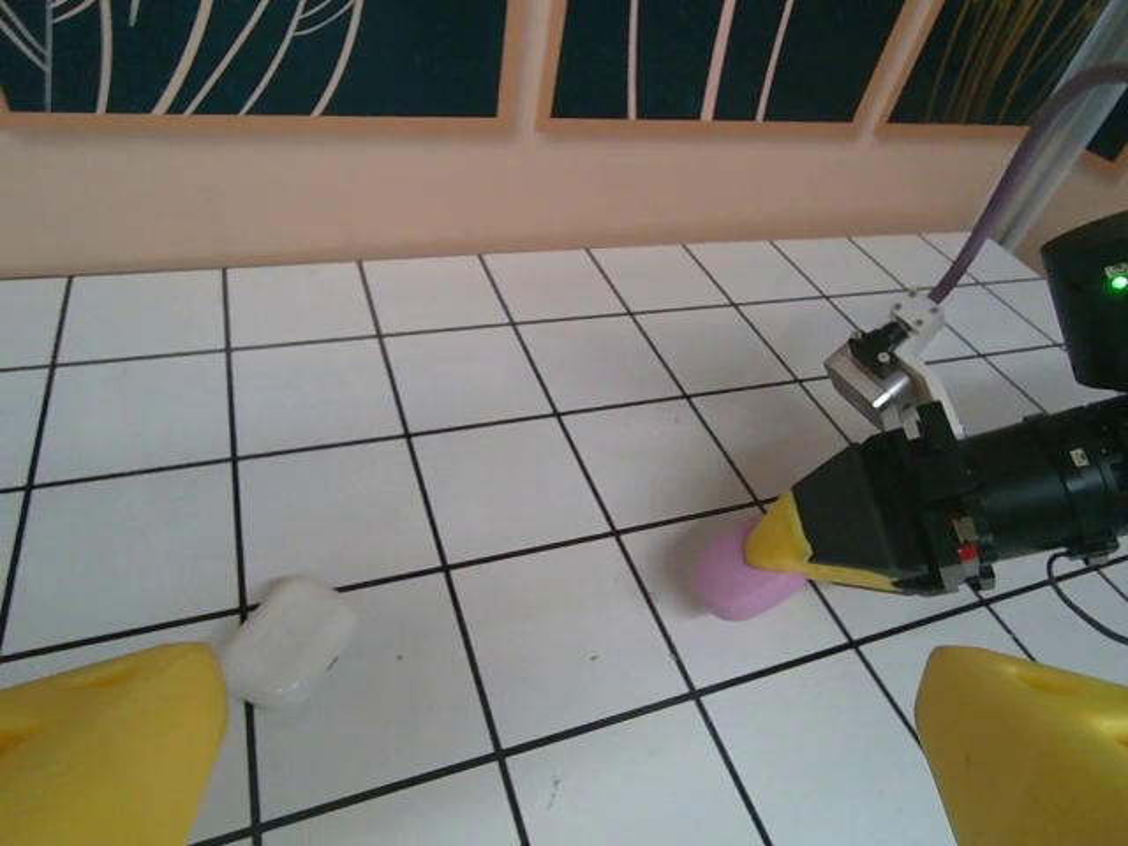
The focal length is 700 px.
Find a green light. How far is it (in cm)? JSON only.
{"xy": [1114, 281], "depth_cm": 25.2}
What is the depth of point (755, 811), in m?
0.30
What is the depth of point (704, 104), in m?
0.58
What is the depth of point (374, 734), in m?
0.30
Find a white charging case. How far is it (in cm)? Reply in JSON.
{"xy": [291, 644], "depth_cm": 30.7}
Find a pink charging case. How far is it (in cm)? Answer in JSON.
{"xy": [741, 578], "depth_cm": 34.1}
